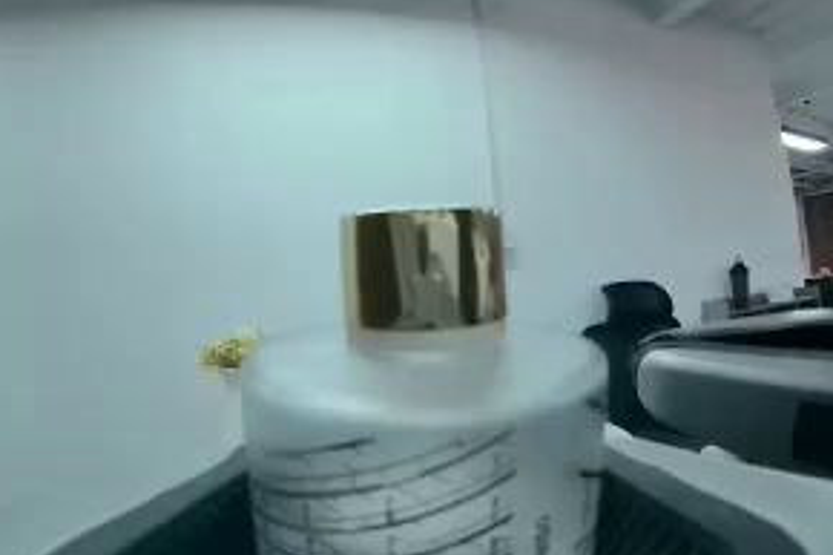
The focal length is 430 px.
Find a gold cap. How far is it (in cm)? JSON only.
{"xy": [415, 271], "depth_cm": 7.0}
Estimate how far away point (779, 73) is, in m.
2.672
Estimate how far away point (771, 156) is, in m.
2.120
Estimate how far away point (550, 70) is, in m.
1.701
